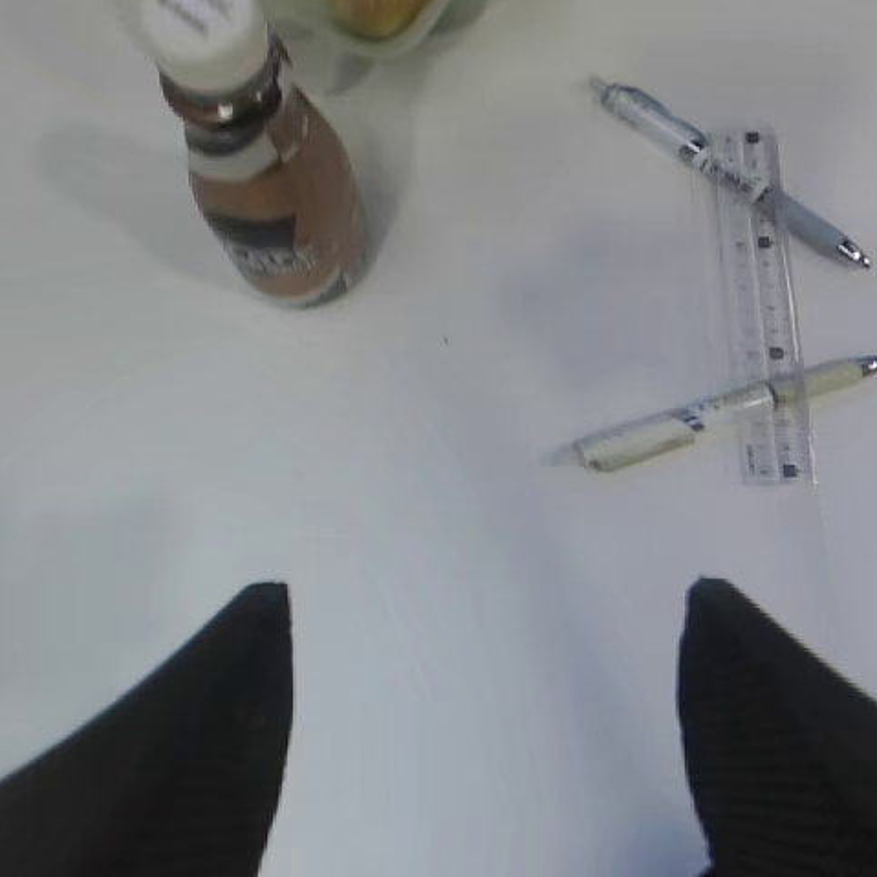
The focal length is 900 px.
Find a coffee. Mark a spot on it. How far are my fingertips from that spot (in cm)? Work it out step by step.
Where the fingertips would meet: pixel (485, 645), depth ≈ 12.0 cm
Coffee: pixel (266, 180), depth ≈ 29.1 cm
Forward = object depth − fingertip depth = 29.1 − 12.0 = 17.1 cm
Right of the fingertips ≈ -6.7 cm
Down from the fingertips ≈ -10.5 cm
Distance = √(forward² + right² + down²) = √(17.1² + (-6.7)² + (-10.5)²) = 21.2 cm
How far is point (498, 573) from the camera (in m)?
0.365
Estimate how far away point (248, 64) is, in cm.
24.6
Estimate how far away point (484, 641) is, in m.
0.359
